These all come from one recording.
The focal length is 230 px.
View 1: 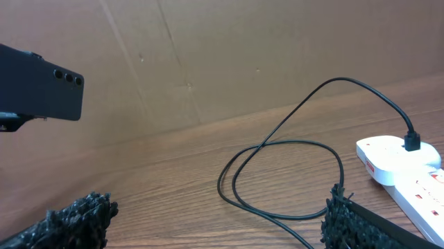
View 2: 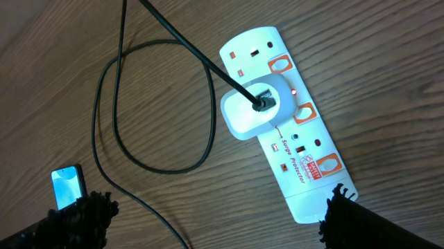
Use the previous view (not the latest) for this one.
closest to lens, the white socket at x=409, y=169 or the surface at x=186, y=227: white socket at x=409, y=169
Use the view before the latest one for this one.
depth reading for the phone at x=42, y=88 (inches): 11.6
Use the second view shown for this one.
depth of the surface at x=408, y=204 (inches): 8.3
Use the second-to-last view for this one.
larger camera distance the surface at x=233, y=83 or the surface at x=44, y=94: surface at x=233, y=83
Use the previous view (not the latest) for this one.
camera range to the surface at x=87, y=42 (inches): 23.7
